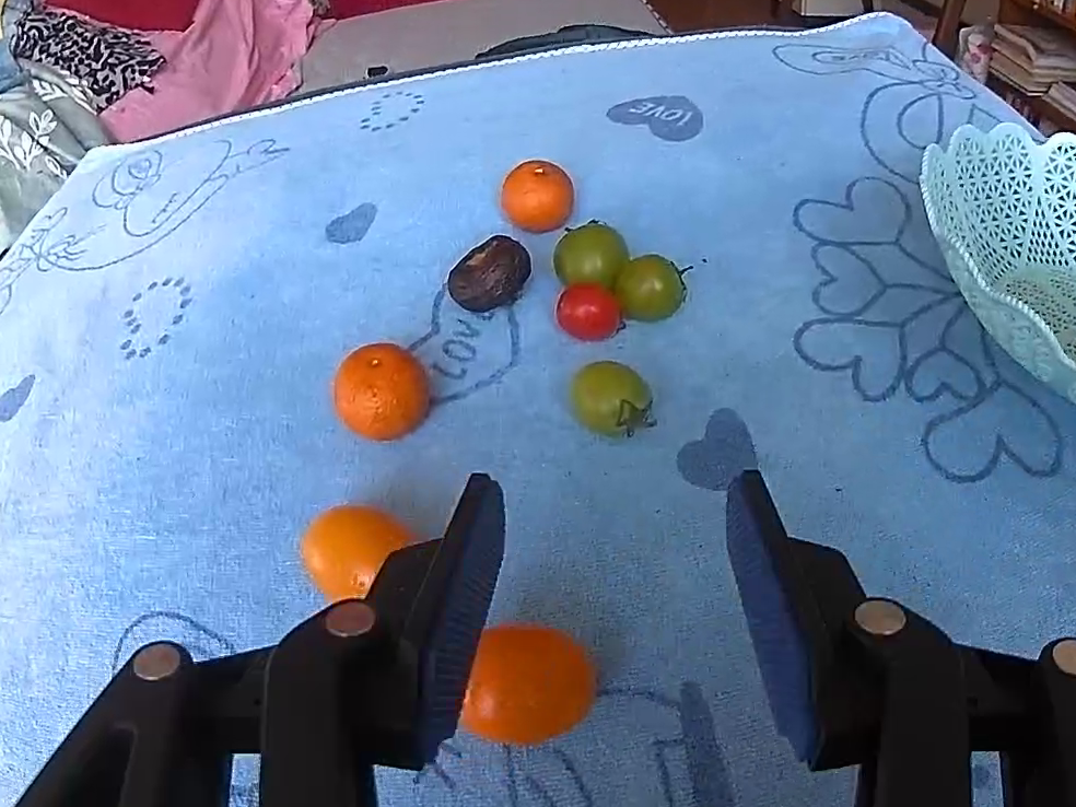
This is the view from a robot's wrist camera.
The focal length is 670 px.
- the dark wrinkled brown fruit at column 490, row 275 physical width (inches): 1.6
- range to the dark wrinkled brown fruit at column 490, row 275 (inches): 11.9
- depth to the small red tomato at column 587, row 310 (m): 0.288
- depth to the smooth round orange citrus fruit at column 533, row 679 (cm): 16.1
